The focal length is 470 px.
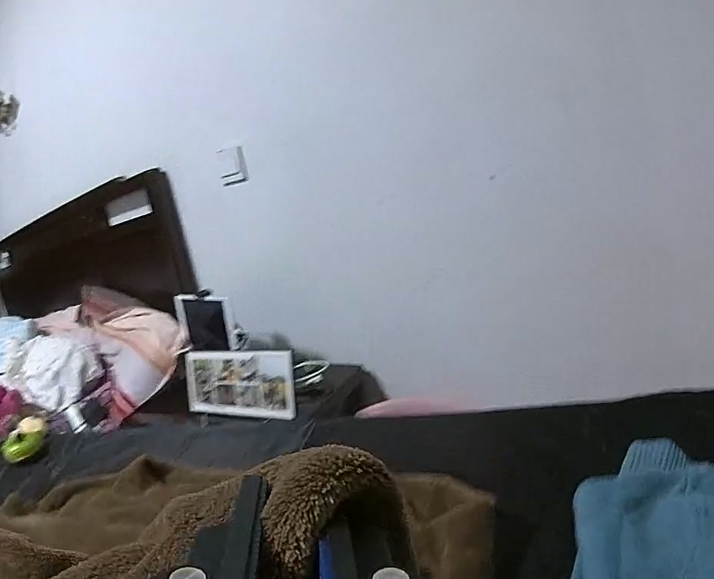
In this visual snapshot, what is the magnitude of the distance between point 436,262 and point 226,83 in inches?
27.16

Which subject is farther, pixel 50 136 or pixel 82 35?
pixel 50 136

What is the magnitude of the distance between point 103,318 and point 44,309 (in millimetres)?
734

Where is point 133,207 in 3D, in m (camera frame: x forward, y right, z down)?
(1.346, -0.683, -0.275)

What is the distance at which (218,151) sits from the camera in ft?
3.87

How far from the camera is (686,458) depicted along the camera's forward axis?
1.140 feet

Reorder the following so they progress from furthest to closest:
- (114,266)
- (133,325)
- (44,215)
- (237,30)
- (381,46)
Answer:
(44,215)
(114,266)
(133,325)
(237,30)
(381,46)

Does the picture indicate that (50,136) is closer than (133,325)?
No

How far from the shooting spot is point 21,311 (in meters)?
2.02

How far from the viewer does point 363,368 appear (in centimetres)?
115.3

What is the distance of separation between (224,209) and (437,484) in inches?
40.57

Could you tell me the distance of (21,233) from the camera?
1798 mm

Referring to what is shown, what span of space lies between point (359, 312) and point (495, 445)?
697 mm

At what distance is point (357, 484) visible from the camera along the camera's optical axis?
9.8cm

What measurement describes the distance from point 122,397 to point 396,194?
0.88 m

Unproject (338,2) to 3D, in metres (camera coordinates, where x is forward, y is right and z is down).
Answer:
(0.915, -0.016, -0.645)

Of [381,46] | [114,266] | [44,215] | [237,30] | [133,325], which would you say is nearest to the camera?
[381,46]

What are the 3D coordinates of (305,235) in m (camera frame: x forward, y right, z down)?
(1.135, -0.123, -0.132)

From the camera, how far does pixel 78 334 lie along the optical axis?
1.49m

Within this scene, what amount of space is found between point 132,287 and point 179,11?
0.91 meters

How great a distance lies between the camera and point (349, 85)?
97.2cm

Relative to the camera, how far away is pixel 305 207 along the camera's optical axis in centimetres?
111.1
